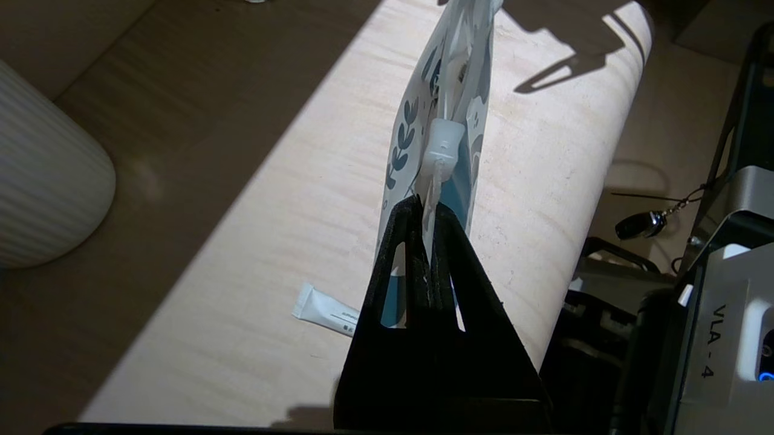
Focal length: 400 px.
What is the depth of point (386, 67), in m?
0.283
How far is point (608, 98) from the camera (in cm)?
28.5
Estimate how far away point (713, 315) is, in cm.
32.4
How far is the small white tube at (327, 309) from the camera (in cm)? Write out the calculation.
Real size ≈ 1.6 cm
Edges: (321, 326), (332, 297)
Size in the image = √((332 − 321)² + (326 − 297)²) = 31 px
Distance = focal length × real size ÷ size in the image = 400 × 1.6 ÷ 31 = 20.6 cm
